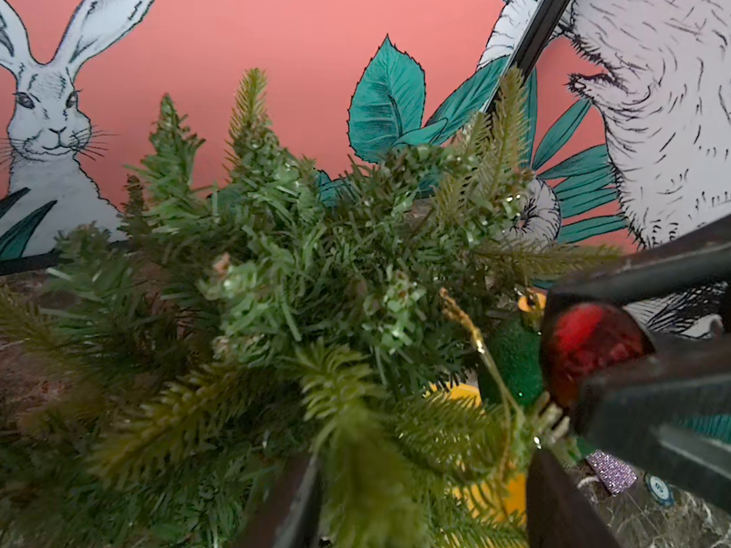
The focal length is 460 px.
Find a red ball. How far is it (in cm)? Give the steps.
Location: (597, 338)
Opposite edges: (545, 375), (630, 316)
Size in pixels = √((630 − 545)² + (375 − 316)²) = 103 px
Actual size ≈ 2.5 cm
Depth = focal length × actual size / size in pixels = 460 × 2.5 / 103 = 11.2 cm
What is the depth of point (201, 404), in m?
0.124
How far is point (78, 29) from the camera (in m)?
0.418
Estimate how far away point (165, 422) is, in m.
0.116
